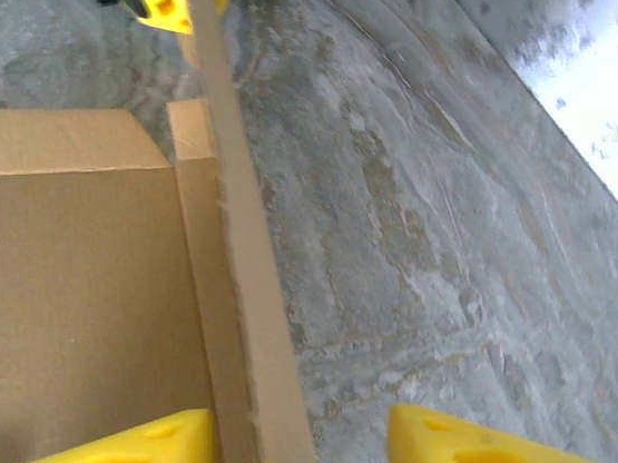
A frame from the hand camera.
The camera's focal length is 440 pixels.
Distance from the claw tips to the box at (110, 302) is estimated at 0.189m.
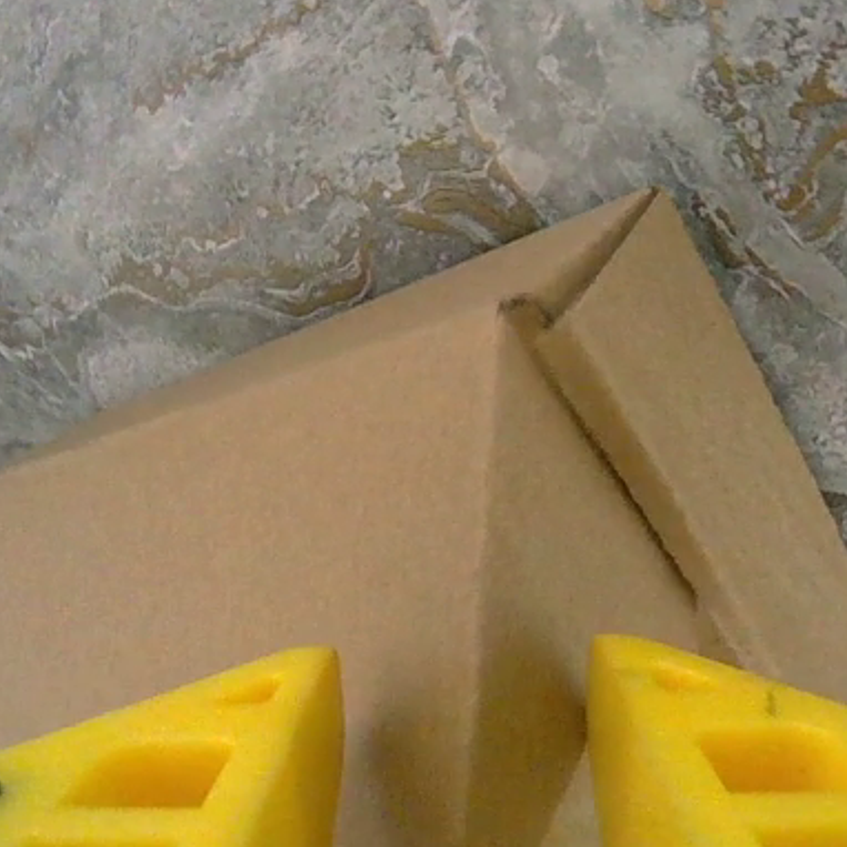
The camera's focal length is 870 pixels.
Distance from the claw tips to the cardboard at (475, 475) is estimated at 0.022m.
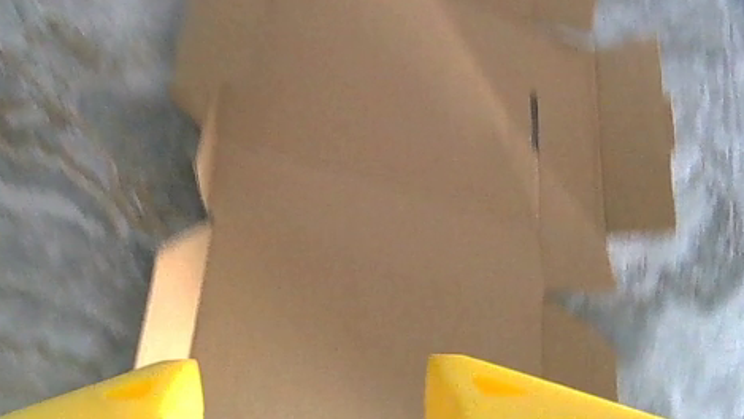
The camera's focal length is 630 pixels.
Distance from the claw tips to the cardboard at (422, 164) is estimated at 0.263m.
